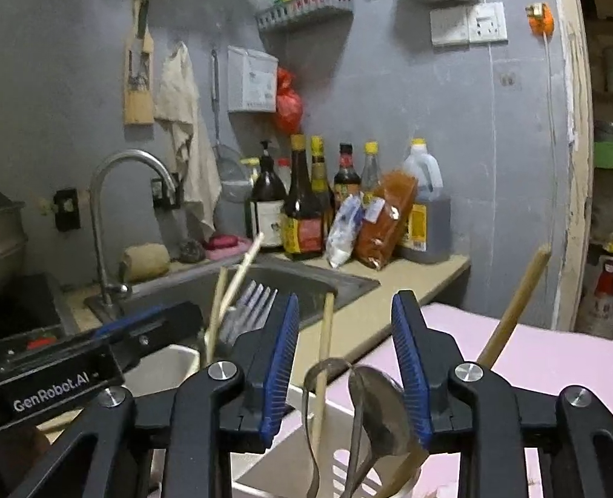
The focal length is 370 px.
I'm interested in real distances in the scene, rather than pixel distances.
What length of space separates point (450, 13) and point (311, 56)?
412 millimetres

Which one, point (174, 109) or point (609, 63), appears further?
point (609, 63)

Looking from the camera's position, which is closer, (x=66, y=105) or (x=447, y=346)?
(x=447, y=346)

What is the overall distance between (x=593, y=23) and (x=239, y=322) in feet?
6.936

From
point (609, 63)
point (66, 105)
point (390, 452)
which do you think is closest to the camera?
point (390, 452)

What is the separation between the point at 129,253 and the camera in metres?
0.690

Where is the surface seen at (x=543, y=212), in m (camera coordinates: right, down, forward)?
(0.470, -0.062, 0.632)

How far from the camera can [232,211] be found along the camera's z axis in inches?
36.11

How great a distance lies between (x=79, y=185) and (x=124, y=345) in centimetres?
64.3

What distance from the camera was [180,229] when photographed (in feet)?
2.754

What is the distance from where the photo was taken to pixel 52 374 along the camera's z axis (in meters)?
0.100

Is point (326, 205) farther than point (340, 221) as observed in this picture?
Yes

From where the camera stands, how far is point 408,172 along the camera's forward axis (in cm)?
73.6

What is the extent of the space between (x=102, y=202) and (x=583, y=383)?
33.36 inches

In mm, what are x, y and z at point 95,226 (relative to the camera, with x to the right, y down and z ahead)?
(-358, -29, 559)

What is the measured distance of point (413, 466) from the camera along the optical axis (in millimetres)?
119

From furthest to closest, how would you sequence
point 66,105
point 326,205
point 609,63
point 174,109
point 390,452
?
1. point 609,63
2. point 326,205
3. point 174,109
4. point 66,105
5. point 390,452

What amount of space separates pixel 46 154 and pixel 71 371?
666 mm

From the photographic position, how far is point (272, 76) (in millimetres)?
865

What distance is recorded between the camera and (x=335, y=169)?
3.099 ft

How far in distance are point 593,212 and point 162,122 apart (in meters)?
1.935

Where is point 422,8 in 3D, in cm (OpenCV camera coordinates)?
(25.3, -53.2, 67.6)

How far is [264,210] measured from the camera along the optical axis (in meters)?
0.842
